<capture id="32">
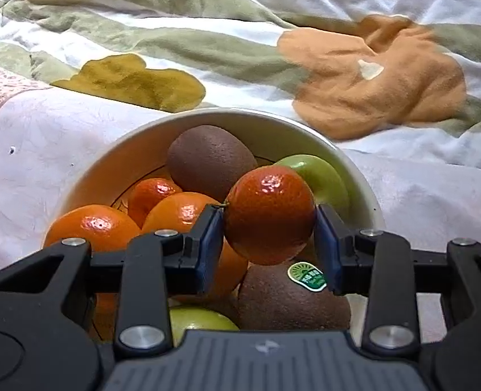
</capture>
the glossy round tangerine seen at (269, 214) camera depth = 13.6 cm
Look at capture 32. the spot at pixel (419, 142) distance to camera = 50.7 cm
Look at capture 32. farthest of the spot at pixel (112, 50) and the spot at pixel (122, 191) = The spot at pixel (112, 50)
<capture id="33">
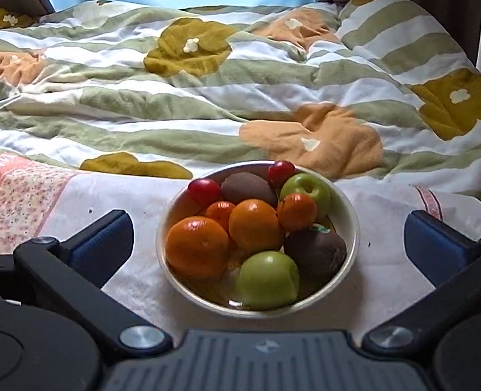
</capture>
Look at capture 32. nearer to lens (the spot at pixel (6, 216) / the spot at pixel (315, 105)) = The spot at pixel (6, 216)
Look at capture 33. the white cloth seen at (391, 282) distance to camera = 40.0 cm
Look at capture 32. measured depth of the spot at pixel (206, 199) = 21.4 cm
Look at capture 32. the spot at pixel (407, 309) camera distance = 6.9 cm
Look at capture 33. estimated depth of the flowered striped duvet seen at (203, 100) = 95.8 cm
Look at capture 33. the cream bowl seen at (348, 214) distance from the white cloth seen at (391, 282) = 8.4 cm
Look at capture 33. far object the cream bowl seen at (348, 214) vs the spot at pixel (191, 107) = The spot at pixel (191, 107)
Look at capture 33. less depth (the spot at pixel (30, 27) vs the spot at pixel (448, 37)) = The spot at pixel (448, 37)
